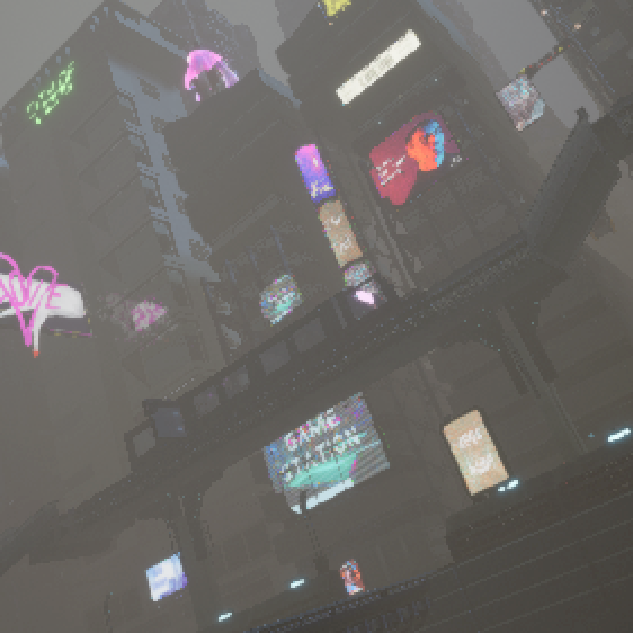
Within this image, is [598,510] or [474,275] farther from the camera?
[474,275]

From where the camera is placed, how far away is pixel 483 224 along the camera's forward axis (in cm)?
4905

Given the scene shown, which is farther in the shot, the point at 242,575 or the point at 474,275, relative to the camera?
the point at 242,575

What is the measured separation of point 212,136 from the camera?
213 feet

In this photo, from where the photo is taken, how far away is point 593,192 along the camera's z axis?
36.5 m

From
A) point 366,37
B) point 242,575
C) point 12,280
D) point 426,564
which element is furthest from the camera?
point 12,280

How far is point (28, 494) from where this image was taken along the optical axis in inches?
3187

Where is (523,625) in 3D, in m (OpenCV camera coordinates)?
(9.03, 13.16, 32.75)

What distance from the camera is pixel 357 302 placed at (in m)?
44.8

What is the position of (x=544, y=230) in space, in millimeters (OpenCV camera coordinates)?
(11248, -4409, 35238)

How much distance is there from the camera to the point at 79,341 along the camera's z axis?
256ft

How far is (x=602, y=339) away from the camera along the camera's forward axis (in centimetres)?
4237

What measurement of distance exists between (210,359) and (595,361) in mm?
37700

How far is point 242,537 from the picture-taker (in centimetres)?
6175

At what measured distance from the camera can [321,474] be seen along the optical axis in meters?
52.3

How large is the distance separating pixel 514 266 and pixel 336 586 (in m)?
19.6

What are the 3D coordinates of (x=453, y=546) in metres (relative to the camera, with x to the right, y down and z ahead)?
(6.55, 10.66, 35.45)

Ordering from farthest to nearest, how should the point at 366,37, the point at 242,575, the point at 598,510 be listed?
the point at 242,575, the point at 366,37, the point at 598,510

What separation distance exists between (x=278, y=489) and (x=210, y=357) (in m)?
19.6

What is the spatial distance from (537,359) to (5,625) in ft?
215

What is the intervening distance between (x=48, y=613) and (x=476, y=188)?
6055 cm

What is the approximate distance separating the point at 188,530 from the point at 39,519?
10243 millimetres

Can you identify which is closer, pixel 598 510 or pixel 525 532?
pixel 598 510
